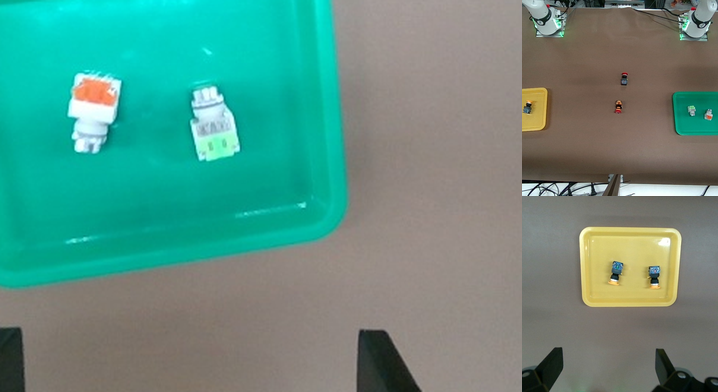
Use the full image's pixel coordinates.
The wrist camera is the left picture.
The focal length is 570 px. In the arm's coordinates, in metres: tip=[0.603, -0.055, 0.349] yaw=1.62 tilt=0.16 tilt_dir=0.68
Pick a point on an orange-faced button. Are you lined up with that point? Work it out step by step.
Orange-faced button: at (95, 107)
Where the gripper would land: (178, 113)
Offset right in the image ≈ -0.067 m
Offset up in the image ≈ 0.014 m
Image right, in the arm's axes = (cos(yaw), sin(yaw)) = (cos(1.62), sin(1.62)) = (-0.049, 0.999)
Image up, in the arm's axes = (-sin(yaw), cos(yaw)) = (-0.999, -0.049)
Move = offset right * image right + offset up * image up = -0.067 * (-0.049, 0.999) + 0.014 * (-0.999, -0.049) = (-0.011, -0.068) m
New position = tip + move = (0.603, -0.055) + (-0.011, -0.068) = (0.592, -0.123) m
Length of the move = sqrt((-0.011)^2 + (-0.068)^2) = 0.069 m
Lined up (within 0.02 m)? 0.069 >= 0.02, so no
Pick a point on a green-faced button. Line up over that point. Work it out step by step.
Green-faced button: at (211, 123)
Where the gripper would land: (178, 113)
Offset right in the image ≈ 0.027 m
Offset up in the image ≈ -0.003 m
Image right, in the arm's axes = (cos(yaw), sin(yaw)) = (cos(1.62), sin(1.62)) = (-0.049, 0.999)
Image up, in the arm's axes = (-sin(yaw), cos(yaw)) = (-0.999, -0.049)
Move = offset right * image right + offset up * image up = 0.027 * (-0.049, 0.999) + (-0.003) * (-0.999, -0.049) = (0.002, 0.027) m
New position = tip + move = (0.603, -0.055) + (0.002, 0.027) = (0.605, -0.028) m
Length of the move = sqrt(0.002^2 + 0.027^2) = 0.027 m
Lined up before moving (within 0.02 m)? 0.027 >= 0.02, so no
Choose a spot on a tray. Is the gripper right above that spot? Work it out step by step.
Tray: at (3, 180)
Where the gripper would land: (178, 113)
Offset right in the image ≈ -0.156 m
Offset up in the image ≈ -0.053 m
Image right, in the arm's axes = (cos(yaw), sin(yaw)) = (cos(1.62), sin(1.62)) = (-0.049, 0.999)
Image up, in the arm's axes = (-sin(yaw), cos(yaw)) = (-0.999, -0.049)
Move = offset right * image right + offset up * image up = -0.156 * (-0.049, 0.999) + (-0.053) * (-0.999, -0.049) = (0.061, -0.153) m
New position = tip + move = (0.603, -0.055) + (0.061, -0.153) = (0.664, -0.208) m
Length of the move = sqrt(0.061^2 + (-0.153)^2) = 0.165 m
Lined up (within 0.02 m)? 0.165 >= 0.02, so no
